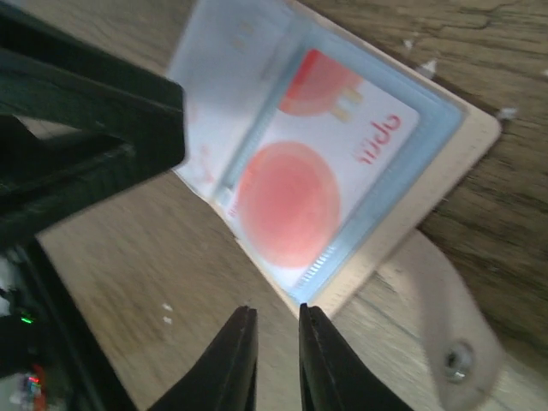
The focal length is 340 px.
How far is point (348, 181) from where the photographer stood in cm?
12.4

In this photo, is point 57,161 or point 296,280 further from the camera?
point 296,280

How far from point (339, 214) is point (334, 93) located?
0.046 meters

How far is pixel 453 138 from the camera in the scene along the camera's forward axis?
0.106 meters

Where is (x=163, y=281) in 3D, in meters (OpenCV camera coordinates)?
(-0.070, 0.049, 0.215)

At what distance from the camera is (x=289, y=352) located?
15.3cm

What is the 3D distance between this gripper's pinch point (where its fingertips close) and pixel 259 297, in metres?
0.070

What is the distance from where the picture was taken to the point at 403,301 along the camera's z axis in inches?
4.72

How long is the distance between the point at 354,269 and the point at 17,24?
0.423 ft

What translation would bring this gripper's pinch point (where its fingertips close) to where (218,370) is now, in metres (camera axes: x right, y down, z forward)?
(-0.011, -0.005, -0.035)

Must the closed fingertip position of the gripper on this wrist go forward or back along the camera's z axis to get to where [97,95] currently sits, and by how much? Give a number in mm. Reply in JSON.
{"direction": "back", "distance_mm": 17}

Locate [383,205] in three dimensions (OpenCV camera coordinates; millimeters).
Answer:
(39, 0, 118)

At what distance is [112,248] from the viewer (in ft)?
0.848

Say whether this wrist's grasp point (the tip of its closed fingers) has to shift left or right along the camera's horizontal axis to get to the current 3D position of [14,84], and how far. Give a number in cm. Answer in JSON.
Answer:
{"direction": "left", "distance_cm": 5.6}

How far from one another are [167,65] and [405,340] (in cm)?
19.9

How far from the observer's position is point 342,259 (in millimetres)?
129

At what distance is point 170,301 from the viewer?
21.1 cm

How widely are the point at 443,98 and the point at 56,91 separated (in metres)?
0.110

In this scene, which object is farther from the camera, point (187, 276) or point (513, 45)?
point (187, 276)

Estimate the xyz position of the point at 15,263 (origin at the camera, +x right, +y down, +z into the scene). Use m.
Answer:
(-0.294, 0.066, 0.379)

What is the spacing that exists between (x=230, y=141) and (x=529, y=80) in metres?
0.115

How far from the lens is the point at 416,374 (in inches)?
4.62

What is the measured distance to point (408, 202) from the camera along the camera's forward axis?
0.114m

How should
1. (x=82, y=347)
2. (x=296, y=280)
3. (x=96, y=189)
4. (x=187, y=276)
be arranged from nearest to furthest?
(x=96, y=189) → (x=296, y=280) → (x=187, y=276) → (x=82, y=347)

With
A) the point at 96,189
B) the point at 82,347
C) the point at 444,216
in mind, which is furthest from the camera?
the point at 82,347

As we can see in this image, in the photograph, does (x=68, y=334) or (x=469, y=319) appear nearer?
(x=469, y=319)

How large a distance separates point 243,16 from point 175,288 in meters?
0.156
